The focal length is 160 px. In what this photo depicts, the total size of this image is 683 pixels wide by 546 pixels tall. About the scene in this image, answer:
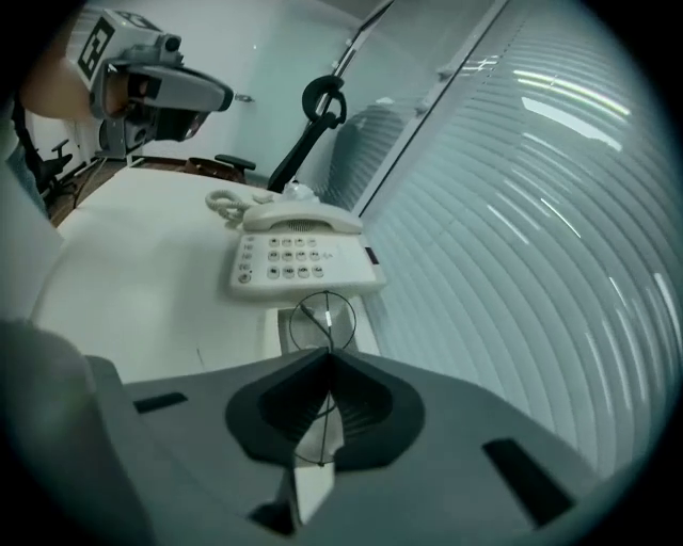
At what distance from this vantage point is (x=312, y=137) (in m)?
0.360

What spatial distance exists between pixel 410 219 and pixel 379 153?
0.232 meters

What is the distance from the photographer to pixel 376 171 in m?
0.372

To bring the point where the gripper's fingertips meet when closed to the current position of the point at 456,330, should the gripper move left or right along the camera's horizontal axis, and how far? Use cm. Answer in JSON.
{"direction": "right", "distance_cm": 16.2}

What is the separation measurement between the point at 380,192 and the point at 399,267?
16.8 centimetres

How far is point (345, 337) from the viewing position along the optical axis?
21.2 cm

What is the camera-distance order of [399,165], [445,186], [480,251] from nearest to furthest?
[480,251] < [445,186] < [399,165]

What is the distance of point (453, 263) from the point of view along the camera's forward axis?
20.0 centimetres

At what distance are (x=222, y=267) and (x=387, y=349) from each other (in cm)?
30.9

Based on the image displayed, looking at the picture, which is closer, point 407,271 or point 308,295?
point 308,295

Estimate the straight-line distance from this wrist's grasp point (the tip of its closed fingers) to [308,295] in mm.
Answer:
108

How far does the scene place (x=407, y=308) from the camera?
26.1cm

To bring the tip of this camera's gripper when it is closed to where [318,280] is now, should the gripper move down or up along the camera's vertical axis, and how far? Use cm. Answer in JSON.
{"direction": "up", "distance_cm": 4.0}

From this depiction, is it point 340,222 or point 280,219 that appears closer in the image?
point 280,219

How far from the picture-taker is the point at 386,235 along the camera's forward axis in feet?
1.070

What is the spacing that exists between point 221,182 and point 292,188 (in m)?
0.211

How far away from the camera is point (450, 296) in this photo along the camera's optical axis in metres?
0.198

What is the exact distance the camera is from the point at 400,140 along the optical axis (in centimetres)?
25.8

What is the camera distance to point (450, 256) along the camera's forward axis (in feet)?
0.670

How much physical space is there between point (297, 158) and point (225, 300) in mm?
425

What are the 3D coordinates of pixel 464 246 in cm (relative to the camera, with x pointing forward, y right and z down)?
(18.7, 16.8, -3.3)

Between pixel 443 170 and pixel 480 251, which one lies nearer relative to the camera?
pixel 480 251

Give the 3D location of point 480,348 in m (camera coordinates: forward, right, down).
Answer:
(0.150, 0.171, 0.095)

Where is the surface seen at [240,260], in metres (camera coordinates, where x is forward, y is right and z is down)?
(0.190, -0.131, -0.014)

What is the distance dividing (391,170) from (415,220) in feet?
0.401

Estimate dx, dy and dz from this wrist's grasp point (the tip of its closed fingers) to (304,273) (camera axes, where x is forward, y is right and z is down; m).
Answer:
(0.099, -0.040, -0.050)

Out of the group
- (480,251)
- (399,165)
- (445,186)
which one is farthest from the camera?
(399,165)
